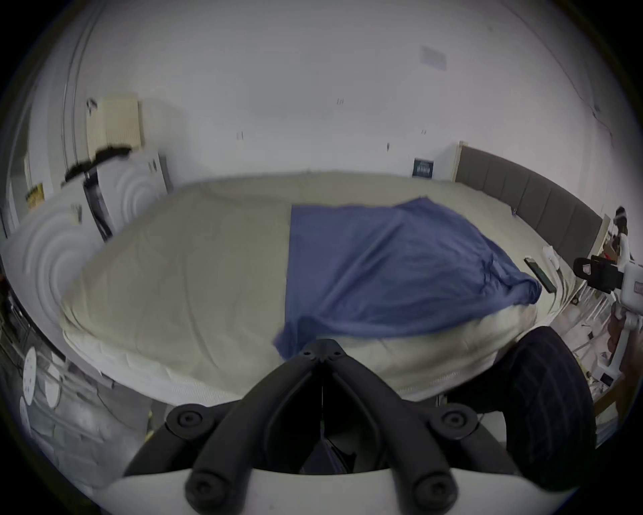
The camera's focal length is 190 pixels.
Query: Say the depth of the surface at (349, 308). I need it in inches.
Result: 12 in
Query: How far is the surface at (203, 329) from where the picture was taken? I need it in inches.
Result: 10 in
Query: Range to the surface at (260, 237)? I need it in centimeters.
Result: 46 cm
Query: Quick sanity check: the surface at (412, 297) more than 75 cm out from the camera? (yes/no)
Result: no
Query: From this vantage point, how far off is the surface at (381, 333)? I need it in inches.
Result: 10 in
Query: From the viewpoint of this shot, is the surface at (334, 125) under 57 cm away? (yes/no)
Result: no
